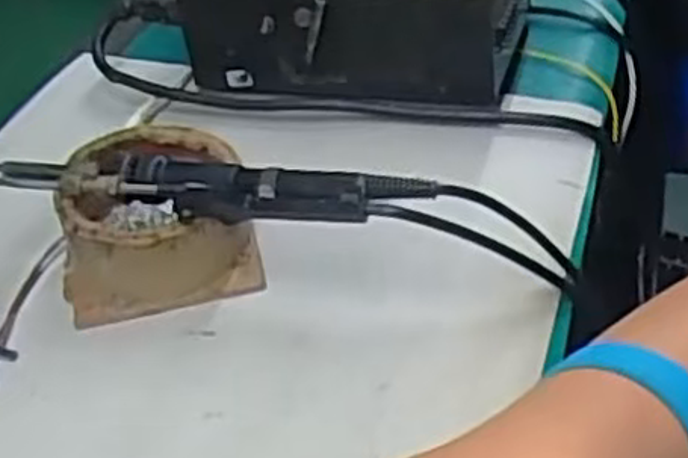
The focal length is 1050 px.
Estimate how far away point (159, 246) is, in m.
0.47
